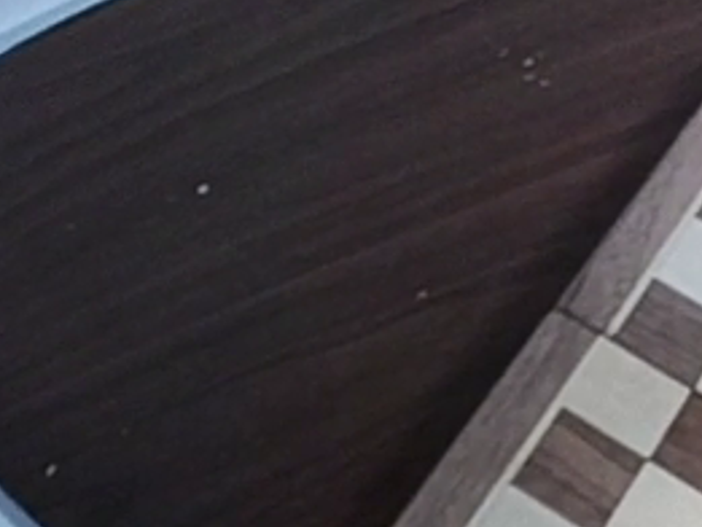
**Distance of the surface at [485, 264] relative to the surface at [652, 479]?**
Somewhere around 10.5 cm.

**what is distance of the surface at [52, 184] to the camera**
37.3 cm or so.

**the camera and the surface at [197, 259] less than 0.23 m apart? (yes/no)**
No.

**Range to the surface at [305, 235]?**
Depth: 34.2 cm.

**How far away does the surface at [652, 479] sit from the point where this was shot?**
Roughly 25.2 cm.

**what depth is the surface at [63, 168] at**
That's 37.6 cm.

